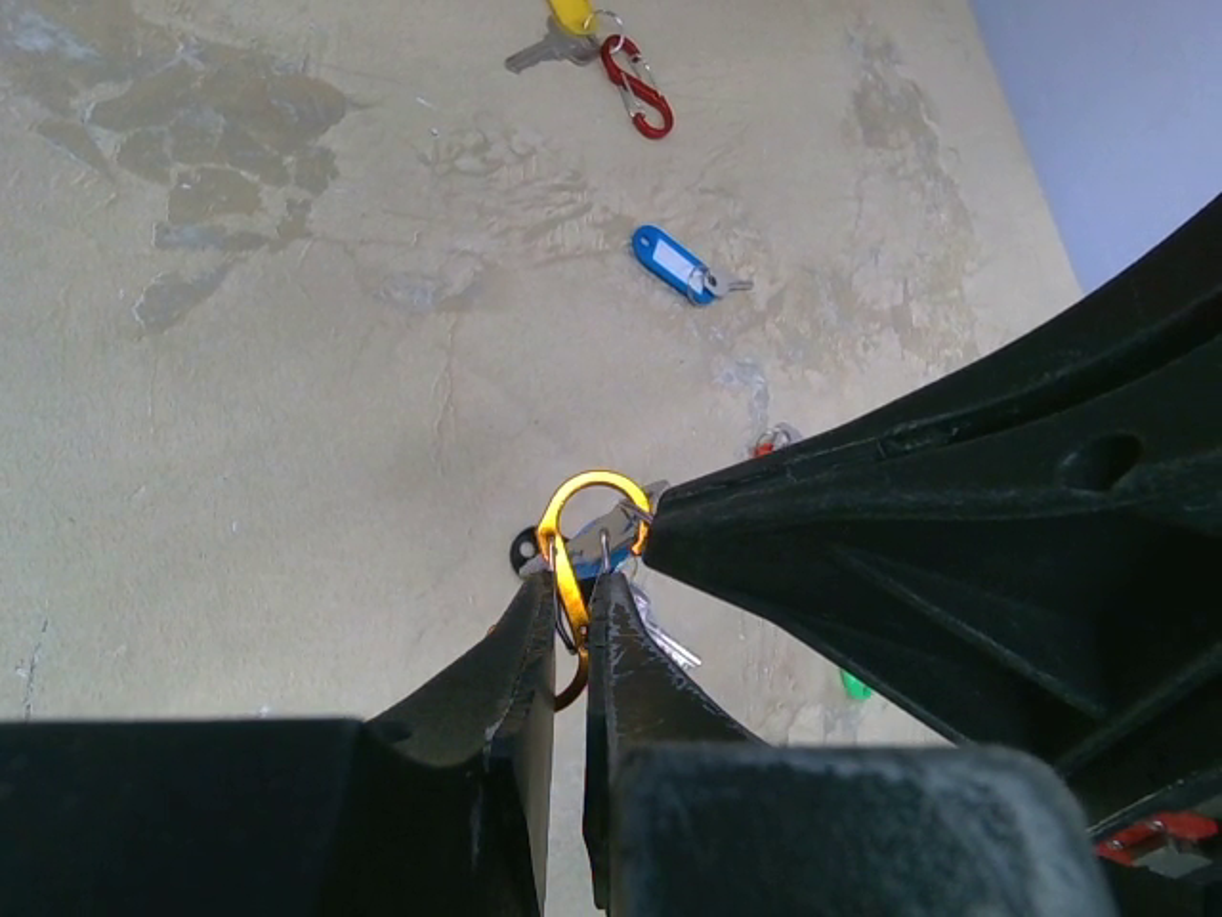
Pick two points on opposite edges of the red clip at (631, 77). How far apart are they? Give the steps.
Physical size ≈ 5.1 cm
Edge pixels: (610, 37), (663, 136)
Size in the image = sqrt((663 - 610)^2 + (136 - 37)^2) = 112 px
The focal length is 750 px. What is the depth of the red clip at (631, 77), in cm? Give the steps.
Depth = focal length * physical size / size in the image = 750 * 5.1 / 112 = 34.2 cm
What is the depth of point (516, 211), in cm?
30.8
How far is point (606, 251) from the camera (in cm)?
32.8
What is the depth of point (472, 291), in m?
0.291
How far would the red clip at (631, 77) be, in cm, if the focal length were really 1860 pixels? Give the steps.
Depth = focal length * physical size / size in the image = 1860 * 5.1 / 112 = 84.7 cm
